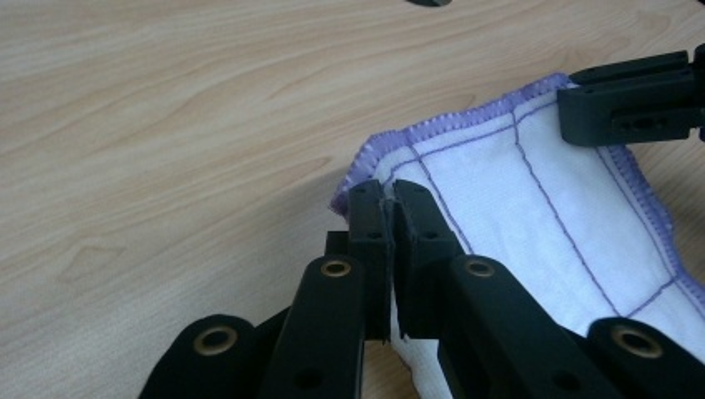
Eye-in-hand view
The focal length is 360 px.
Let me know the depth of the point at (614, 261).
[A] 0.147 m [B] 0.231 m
A
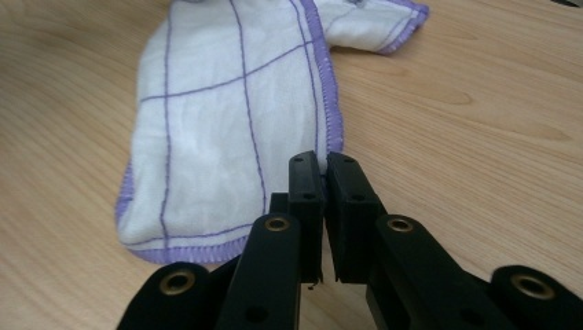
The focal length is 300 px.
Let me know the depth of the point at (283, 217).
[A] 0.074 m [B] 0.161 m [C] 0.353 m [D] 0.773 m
A
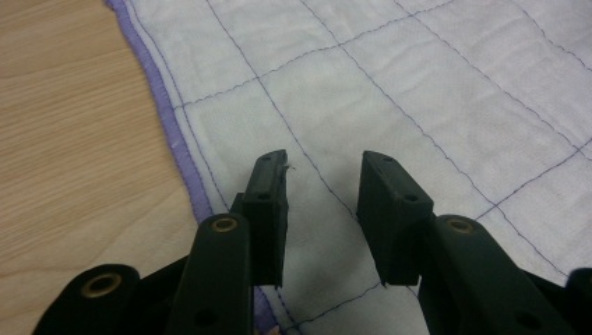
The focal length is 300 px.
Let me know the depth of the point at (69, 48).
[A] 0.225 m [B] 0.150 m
B
